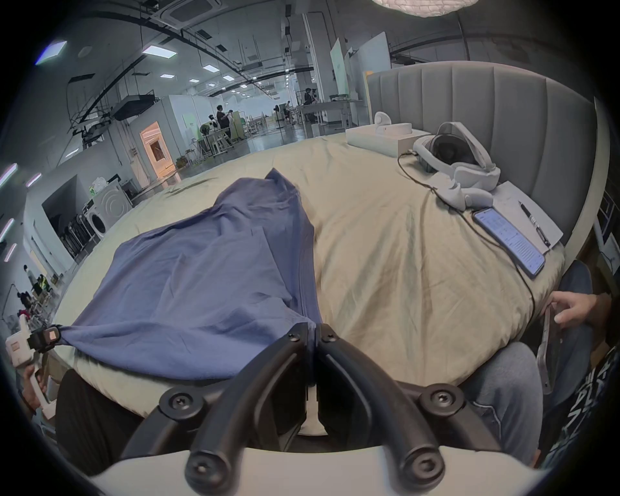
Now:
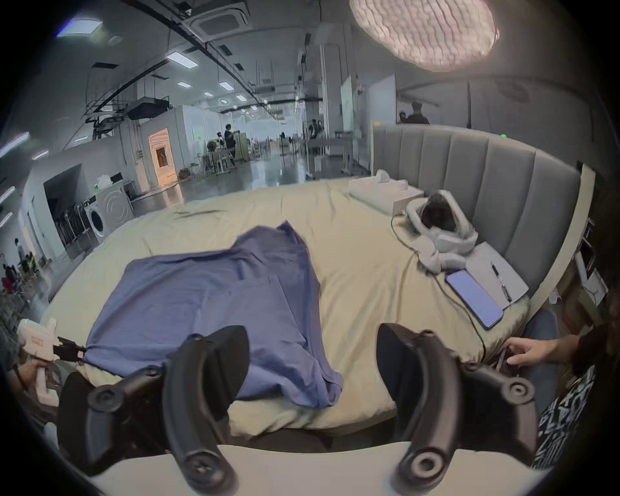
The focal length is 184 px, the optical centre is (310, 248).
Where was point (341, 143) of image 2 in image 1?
[337, 107]
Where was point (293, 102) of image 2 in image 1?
[284, 74]
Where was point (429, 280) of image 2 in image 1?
[455, 218]
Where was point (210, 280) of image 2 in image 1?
[188, 244]
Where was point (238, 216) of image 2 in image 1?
[227, 180]
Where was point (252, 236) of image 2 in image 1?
[234, 190]
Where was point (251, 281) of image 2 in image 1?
[230, 236]
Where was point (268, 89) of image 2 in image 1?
[256, 65]
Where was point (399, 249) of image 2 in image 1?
[411, 187]
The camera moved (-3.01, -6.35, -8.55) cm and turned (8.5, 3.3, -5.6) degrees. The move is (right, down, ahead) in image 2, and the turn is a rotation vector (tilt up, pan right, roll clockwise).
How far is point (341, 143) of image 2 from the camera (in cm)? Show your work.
In image 1: (337, 107)
Lens distortion: too large to triangulate
Depth by eye ≈ 309.4 cm
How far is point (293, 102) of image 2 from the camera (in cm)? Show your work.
In image 1: (284, 74)
Lens distortion: too large to triangulate
Depth by eye ≈ 549.5 cm
